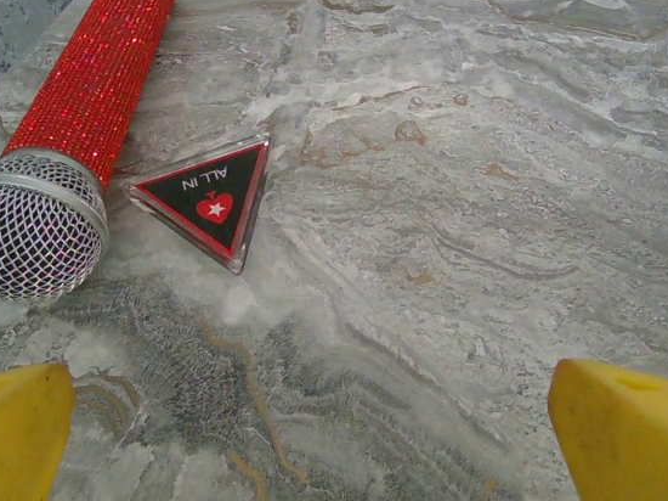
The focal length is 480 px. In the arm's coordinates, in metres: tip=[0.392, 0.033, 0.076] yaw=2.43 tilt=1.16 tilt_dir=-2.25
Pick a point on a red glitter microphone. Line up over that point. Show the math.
Red glitter microphone: pixel (26, 232)
Spot straight below the gripper: (321, 462)
Error right in the image ≈ -0.091 m
Error up in the image ≈ 0.058 m
Image right, in the arm's axes = (cos(yaw), sin(yaw)) = (cos(2.43), sin(2.43)) = (-0.757, 0.653)
Image up, in the arm's axes = (-sin(yaw), cos(yaw)) = (-0.653, -0.757)
Move = error right * image right + error up * image up = -0.091 * (-0.757, 0.653) + 0.058 * (-0.653, -0.757) = (0.031, -0.103) m
Target = tip + move = (0.392, 0.033) + (0.031, -0.103) = (0.423, -0.070) m
Distance to move = sqrt(0.031^2 + (-0.103)^2) = 0.108 m
Lined up to begin with (within 0.02 m)? 0.108 >= 0.02, so no
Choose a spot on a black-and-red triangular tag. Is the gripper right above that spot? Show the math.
Black-and-red triangular tag: pixel (204, 196)
Spot straight below the gripper: (321, 462)
Error right in the image ≈ -0.045 m
Error up in the image ≈ 0.096 m
Image right, in the arm's axes = (cos(yaw), sin(yaw)) = (cos(2.43), sin(2.43)) = (-0.757, 0.653)
Image up, in the arm's axes = (-sin(yaw), cos(yaw)) = (-0.653, -0.757)
Move = error right * image right + error up * image up = -0.045 * (-0.757, 0.653) + 0.096 * (-0.653, -0.757) = (-0.029, -0.102) m
Target = tip + move = (0.392, 0.033) + (-0.029, -0.102) = (0.363, -0.069) m
Distance to move = sqrt((-0.029)^2 + (-0.102)^2) = 0.106 m
Lined up (within 0.02 m)? 0.106 >= 0.02, so no
